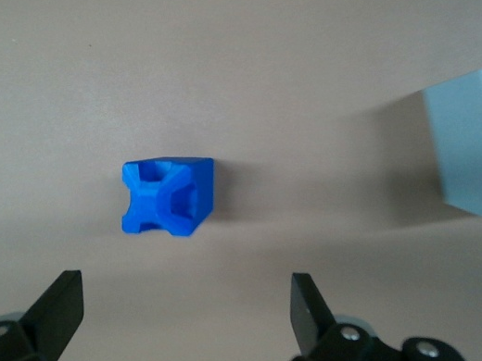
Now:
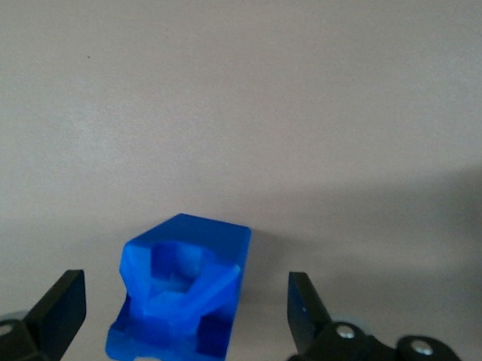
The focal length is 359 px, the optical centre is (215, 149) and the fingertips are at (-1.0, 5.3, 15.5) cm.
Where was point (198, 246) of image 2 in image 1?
[167, 161]
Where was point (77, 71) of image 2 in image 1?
[82, 56]
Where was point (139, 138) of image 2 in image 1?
[130, 102]
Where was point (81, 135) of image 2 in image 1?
[88, 103]
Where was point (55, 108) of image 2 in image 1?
[67, 84]
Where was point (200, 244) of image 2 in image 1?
[169, 160]
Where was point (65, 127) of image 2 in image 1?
[76, 97]
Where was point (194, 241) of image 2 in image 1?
[165, 159]
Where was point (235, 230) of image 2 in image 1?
[202, 159]
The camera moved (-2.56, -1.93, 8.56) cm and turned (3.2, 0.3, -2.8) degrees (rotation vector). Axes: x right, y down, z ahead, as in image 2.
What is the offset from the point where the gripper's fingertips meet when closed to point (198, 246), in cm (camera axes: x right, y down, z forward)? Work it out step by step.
In image 1: (167, 161)
Lens distortion: small
With the camera's turn undone = (167, 161) rotated by (-3.2, -0.3, 2.8) degrees = (164, 179)
Shift in y = 179 - 246 = -67 px
Pixels from centre = 179 - 149 = 30 px
Depth = (focal length · move down - pixels from centre · move ahead) / shift = (359 · (-1.93) - 30 · 8.56) / (-67) = (-692.87 - 256.8) / (-67) = -949.67 / (-67) = 14.2 cm
Right of the camera = (x - centre x) · depth / focal length = (198 - 215) · 14.2 / 359 = -0.7 cm
Down from the camera = (y - centre y) · depth / focal length = (246 - 149) · 14.2 / 359 = 3.8 cm
Offset = (right, down, depth) - fingertips = (-0.7, 3.8, 14.2) - (-1.0, 5.3, 15.5) = (0.3, -1.5, -1.3) cm
Between the fingers? maybe
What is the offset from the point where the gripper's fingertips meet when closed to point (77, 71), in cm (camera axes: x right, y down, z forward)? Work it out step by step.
In image 1: (82, 56)
Lens distortion: small
With the camera's turn undone = (82, 56) rotated by (-3.2, -0.3, 2.8) degrees = (86, 71)
Shift in x = 86 - 77 = 9 px, too small to triangulate
Depth by eye ≈ 22.1 cm
Right of the camera = (x - centre x) · depth / focal length = (77 - 215) · 22.1 / 359 = -8.5 cm
Down from the camera = (y - centre y) · depth / focal length = (71 - 149) · 22.1 / 359 = -4.8 cm
Offset = (right, down, depth) - fingertips = (-8.5, -4.8, 22.1) - (-1.0, 5.3, 15.5) = (-7.5, -10.1, 6.6) cm
Between the fingers? no
